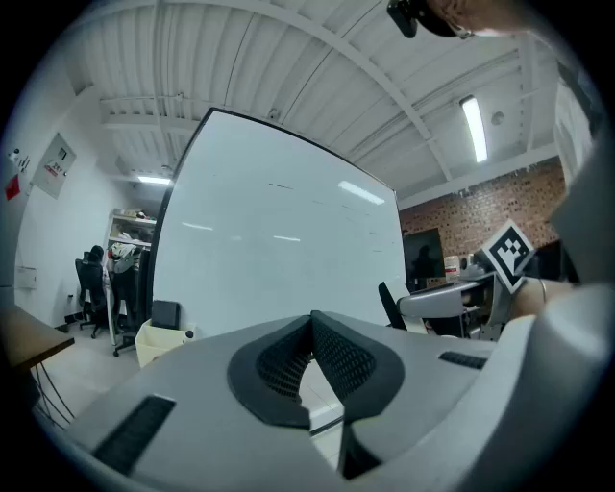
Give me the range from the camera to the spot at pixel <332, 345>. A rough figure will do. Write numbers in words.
Seven centimetres.
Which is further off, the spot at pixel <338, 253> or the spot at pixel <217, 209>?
The spot at pixel <338, 253>.
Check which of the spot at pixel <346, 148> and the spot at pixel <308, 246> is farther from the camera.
The spot at pixel <346, 148>.
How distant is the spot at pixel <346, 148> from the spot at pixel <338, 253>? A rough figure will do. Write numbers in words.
One hundred ninety-six centimetres.
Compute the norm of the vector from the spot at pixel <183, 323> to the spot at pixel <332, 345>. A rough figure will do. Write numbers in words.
Thirty-eight centimetres.
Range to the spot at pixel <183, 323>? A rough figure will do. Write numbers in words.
Twenty-five centimetres.
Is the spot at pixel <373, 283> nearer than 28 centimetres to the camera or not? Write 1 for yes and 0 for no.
0
